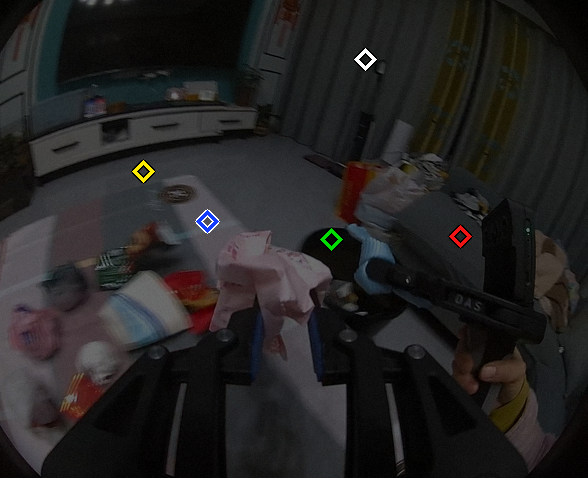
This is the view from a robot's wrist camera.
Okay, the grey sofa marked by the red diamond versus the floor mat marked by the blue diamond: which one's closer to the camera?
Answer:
the floor mat
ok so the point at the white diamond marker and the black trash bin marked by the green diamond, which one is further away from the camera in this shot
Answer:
the point at the white diamond marker
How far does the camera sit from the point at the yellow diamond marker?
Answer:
50.4 inches
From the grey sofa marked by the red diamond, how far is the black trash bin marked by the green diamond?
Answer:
24.9 inches
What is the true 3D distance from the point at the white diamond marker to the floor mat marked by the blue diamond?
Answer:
86.8 inches
